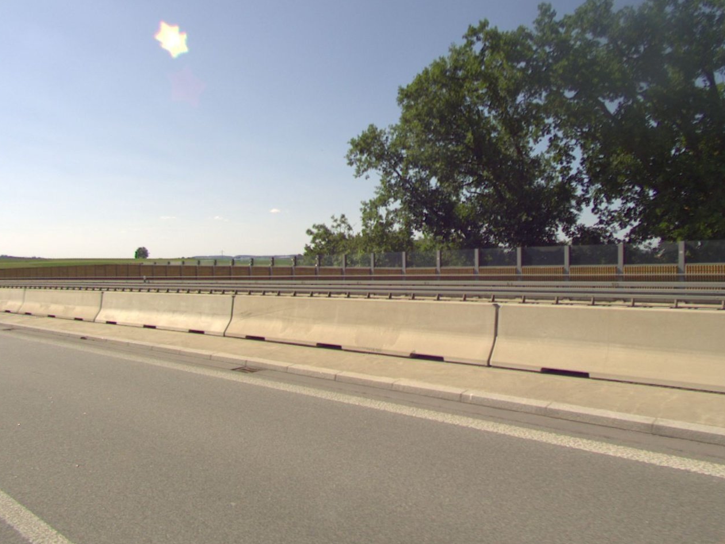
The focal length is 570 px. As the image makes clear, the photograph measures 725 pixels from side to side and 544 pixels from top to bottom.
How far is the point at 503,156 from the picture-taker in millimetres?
30597

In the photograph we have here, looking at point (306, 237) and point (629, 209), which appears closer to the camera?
point (629, 209)

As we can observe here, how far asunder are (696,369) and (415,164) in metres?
28.2

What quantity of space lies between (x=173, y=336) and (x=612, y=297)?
14.4 m

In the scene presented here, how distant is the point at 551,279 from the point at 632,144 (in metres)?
7.49

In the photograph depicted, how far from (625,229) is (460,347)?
28.7m

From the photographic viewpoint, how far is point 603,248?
30.3 m

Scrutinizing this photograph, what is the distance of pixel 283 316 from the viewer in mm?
10495

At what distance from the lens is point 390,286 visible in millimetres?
26301

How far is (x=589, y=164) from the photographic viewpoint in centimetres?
3612

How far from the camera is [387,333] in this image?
8.78 metres

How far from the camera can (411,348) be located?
8.38 metres

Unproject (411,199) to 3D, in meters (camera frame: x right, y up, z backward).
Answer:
(2.71, 3.83, -31.23)

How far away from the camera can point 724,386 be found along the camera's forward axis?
5.65 meters

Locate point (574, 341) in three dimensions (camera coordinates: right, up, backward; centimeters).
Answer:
(256, -81, -687)

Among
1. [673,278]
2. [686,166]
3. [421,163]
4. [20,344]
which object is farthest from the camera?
[421,163]

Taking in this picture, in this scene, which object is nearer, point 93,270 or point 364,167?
point 364,167

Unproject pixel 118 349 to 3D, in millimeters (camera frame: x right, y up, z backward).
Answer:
(-4926, -1532, -11666)

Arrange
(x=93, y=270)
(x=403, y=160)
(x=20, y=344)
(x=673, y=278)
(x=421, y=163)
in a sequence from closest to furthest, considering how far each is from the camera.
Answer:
(x=20, y=344)
(x=673, y=278)
(x=421, y=163)
(x=403, y=160)
(x=93, y=270)

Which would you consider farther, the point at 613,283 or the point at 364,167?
the point at 364,167

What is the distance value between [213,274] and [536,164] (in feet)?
70.2

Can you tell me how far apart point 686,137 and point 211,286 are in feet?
88.6

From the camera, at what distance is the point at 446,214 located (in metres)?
30.9
